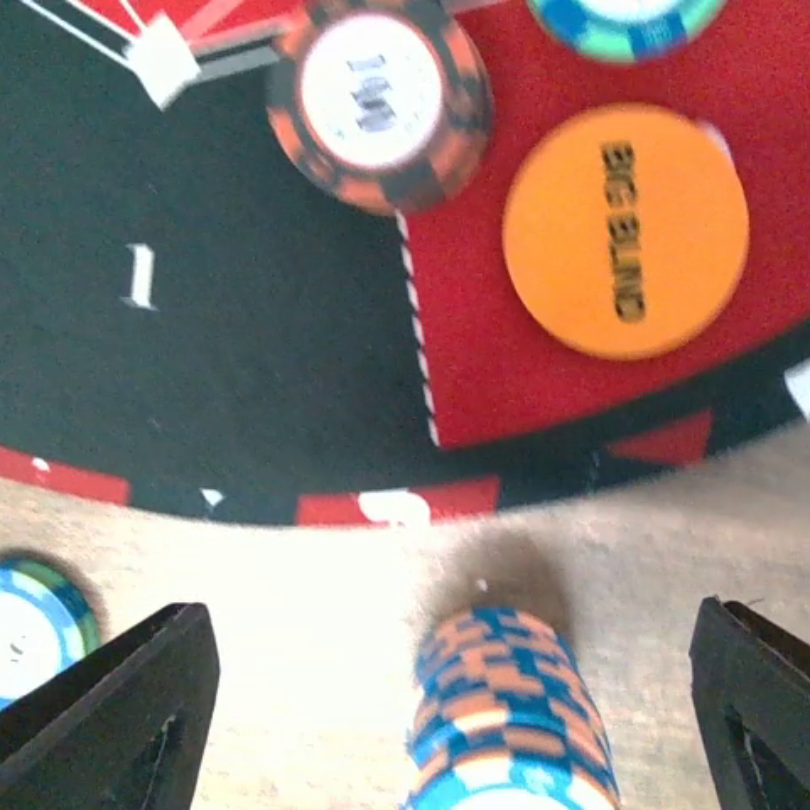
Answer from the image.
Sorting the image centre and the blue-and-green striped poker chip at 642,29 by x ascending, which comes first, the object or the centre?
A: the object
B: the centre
B: the centre
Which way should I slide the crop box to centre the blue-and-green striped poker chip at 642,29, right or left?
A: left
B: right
B: right
